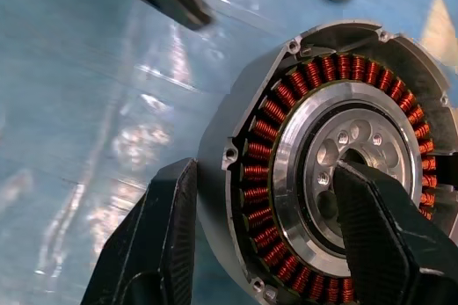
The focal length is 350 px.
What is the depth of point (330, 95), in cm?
10.3
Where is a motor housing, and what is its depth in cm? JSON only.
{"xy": [253, 114], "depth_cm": 10.0}
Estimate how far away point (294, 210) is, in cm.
10.0
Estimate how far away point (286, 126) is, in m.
0.100
